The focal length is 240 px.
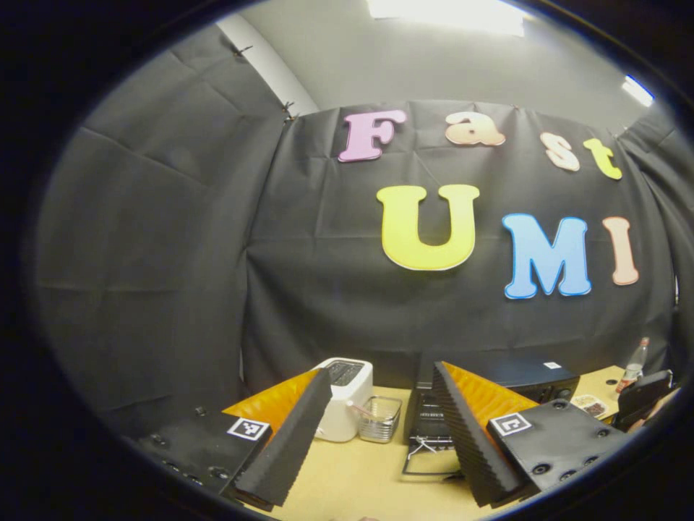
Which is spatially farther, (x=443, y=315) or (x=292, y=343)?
(x=292, y=343)

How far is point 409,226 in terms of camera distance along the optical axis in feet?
2.378

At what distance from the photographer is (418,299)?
2.200 ft

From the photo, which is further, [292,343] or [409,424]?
[292,343]

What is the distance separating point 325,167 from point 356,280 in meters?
0.558

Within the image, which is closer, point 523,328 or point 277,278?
point 523,328

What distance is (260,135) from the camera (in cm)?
90.9

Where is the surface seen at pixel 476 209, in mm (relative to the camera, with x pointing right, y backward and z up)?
(428, -672, 200)

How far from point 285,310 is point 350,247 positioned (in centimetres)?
34.8

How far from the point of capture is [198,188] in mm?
626

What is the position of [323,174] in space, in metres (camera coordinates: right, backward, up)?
(-0.105, -0.897, 0.402)

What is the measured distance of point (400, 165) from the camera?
2.635 ft

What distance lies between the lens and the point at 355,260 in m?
0.756

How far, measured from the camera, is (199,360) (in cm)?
54.9

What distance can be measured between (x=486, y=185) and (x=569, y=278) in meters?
0.482

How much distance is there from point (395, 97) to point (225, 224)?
233.3 centimetres

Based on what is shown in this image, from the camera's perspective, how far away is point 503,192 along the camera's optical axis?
64.9cm

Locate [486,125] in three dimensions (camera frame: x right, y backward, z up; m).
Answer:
(0.598, -0.724, 0.704)

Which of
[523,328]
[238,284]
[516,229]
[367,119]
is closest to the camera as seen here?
[523,328]

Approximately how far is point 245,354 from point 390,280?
670 millimetres

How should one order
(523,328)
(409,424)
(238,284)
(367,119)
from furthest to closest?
(367,119) > (238,284) > (523,328) > (409,424)

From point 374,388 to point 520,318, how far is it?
1.789 ft

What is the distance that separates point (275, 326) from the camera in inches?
31.33
